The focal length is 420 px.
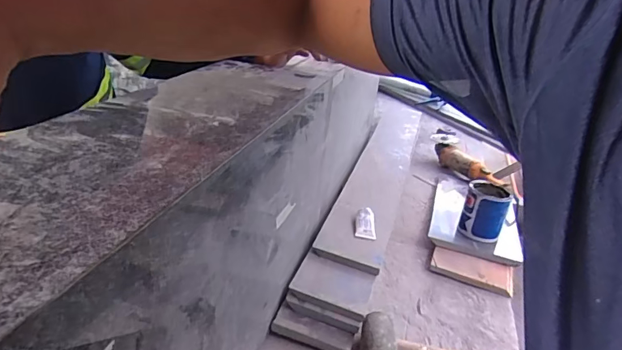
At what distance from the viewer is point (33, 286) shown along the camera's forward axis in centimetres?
24.6

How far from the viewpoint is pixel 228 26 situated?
287mm

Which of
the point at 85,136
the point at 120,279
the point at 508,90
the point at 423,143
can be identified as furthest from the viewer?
the point at 423,143

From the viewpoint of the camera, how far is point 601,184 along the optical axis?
8.25 inches

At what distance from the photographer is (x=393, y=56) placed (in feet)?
0.96

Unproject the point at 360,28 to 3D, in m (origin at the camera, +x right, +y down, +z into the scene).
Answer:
(0.034, -0.102, 0.295)

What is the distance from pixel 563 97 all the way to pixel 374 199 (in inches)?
35.26

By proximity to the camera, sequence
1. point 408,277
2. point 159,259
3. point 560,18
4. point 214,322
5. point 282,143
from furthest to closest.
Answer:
point 408,277
point 282,143
point 214,322
point 159,259
point 560,18

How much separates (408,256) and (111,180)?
2.691 ft

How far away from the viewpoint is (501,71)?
253 mm

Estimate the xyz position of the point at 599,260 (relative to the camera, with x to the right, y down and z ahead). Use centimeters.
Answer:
(15.0, 4.4, 22.1)

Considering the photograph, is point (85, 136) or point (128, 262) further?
point (85, 136)

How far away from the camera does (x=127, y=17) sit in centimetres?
23.9

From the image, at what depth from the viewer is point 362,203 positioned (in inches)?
42.26

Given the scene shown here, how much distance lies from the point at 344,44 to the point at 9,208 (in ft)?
0.90

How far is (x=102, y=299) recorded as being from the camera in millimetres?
282

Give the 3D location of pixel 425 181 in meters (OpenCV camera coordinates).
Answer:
(0.393, 0.022, 1.460)

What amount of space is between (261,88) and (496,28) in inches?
18.95

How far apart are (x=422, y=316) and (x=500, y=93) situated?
69.8 cm

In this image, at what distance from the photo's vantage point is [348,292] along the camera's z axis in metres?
0.79

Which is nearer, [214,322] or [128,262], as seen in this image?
[128,262]

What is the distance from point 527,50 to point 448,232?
950mm

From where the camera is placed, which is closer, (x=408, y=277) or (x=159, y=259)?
(x=159, y=259)
